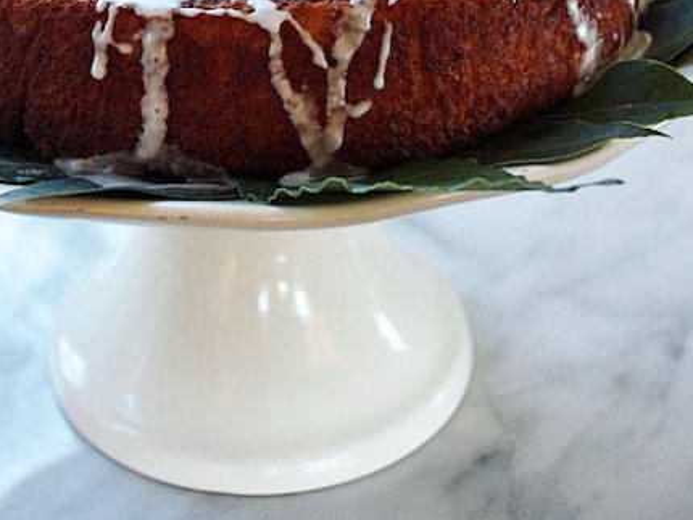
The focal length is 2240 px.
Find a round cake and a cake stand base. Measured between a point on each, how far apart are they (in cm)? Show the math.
Round cake: at (245, 7), depth ~ 61.1 cm
Cake stand base: at (260, 356), depth ~ 69.2 cm
Difference across the image ~ 10.5 cm
Depth difference = 69.2 - 61.1 = 8.1 cm
Distance = sqrt(difference across the image**2 + depth difference**2) = sqrt(10.5**2 + 8.1**2) = 13.3 cm
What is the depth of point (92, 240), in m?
0.799
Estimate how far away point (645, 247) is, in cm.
78.3
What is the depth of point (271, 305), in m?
0.693
